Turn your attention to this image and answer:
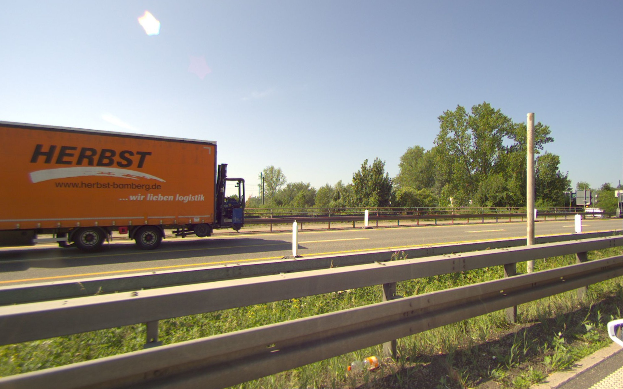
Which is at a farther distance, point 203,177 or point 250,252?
point 203,177

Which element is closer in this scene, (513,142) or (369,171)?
(369,171)

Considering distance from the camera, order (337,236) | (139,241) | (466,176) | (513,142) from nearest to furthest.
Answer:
(139,241) → (337,236) → (513,142) → (466,176)

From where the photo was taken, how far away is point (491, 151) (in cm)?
5030

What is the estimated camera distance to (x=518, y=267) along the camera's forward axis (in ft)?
21.8

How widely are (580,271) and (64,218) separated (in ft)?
43.6

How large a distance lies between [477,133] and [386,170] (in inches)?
1196

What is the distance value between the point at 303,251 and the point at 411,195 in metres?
22.9

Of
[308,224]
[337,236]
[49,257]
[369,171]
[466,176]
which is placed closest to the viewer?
[49,257]

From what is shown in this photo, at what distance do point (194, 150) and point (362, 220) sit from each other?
50.4 feet

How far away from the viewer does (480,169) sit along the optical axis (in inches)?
2101

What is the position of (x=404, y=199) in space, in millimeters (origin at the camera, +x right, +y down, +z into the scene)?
(9025, 281, 31818)

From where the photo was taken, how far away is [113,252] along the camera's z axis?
1075 cm

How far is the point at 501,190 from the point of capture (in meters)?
42.6

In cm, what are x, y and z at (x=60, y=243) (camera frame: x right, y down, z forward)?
(-987, 177, 1243)

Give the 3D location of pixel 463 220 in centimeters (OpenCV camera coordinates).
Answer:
(1236, 191, 2640)

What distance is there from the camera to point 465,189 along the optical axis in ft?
179

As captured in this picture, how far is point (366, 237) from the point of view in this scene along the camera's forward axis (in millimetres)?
15470

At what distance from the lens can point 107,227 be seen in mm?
11314

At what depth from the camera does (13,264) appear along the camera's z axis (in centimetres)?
937

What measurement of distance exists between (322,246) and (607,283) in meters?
8.72

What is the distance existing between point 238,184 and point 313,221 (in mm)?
11000

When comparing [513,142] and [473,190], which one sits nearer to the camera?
[513,142]
